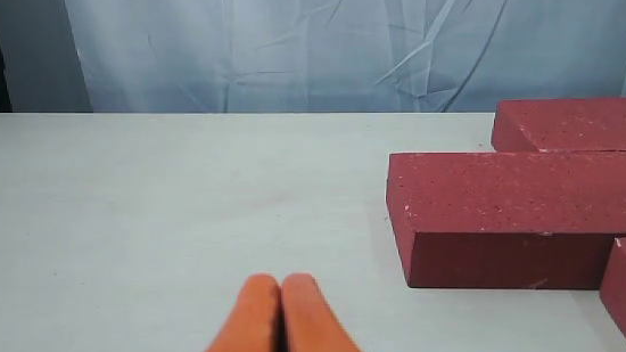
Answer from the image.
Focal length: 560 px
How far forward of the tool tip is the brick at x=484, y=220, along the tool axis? Around 255 mm.
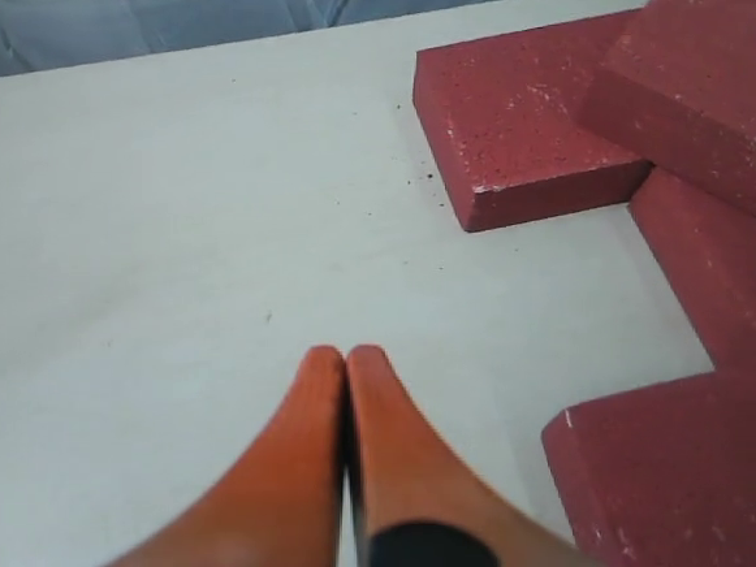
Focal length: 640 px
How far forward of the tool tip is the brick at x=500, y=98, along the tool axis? Around 305 mm.
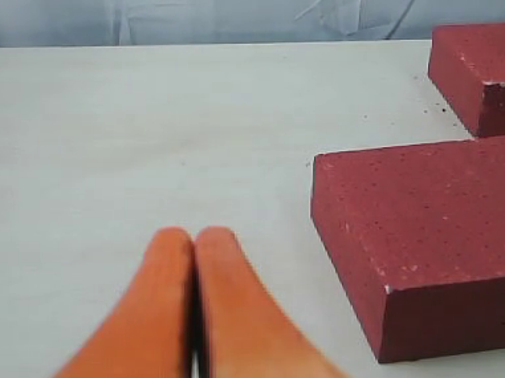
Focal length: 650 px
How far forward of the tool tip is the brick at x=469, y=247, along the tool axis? Around 182 mm.
